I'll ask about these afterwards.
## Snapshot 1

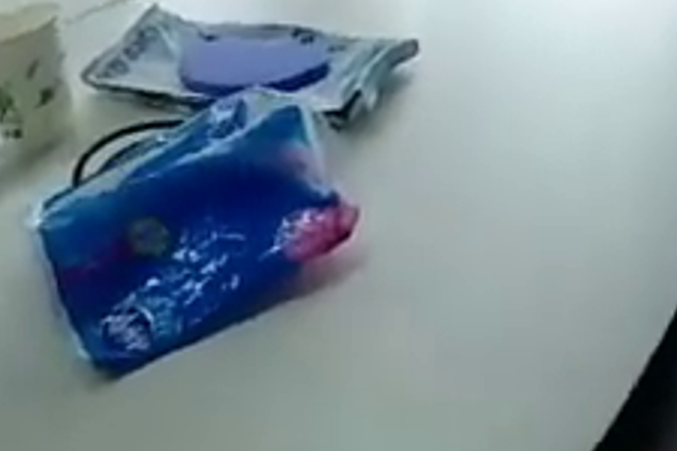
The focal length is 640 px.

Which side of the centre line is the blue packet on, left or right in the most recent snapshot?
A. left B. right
A
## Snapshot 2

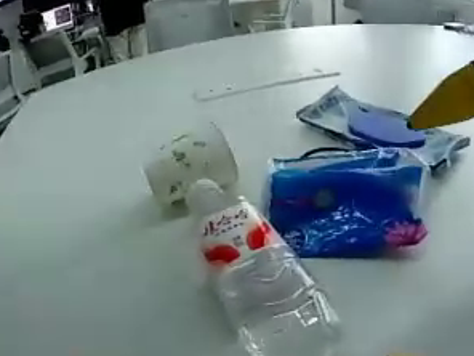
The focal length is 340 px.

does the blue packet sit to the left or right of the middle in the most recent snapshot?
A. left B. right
B
